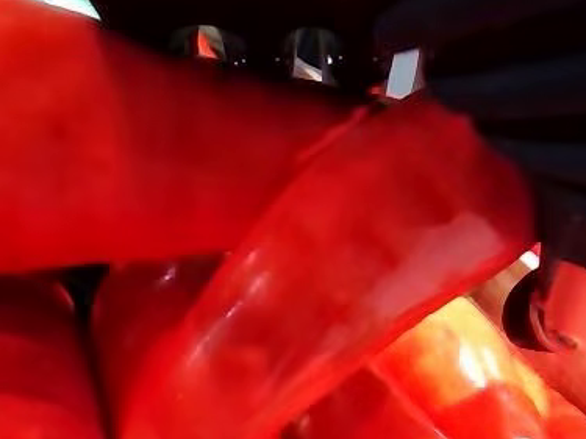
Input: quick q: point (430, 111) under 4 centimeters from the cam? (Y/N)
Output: N
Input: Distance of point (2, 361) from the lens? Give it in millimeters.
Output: Roughly 66 millimeters from the viewpoint.
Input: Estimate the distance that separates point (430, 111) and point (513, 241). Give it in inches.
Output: I get 0.7 inches.
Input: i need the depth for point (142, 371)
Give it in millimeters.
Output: Close to 63 millimeters.
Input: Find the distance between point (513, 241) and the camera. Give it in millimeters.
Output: About 58 millimeters from the camera.
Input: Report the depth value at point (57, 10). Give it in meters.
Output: Looks like 0.060 meters.
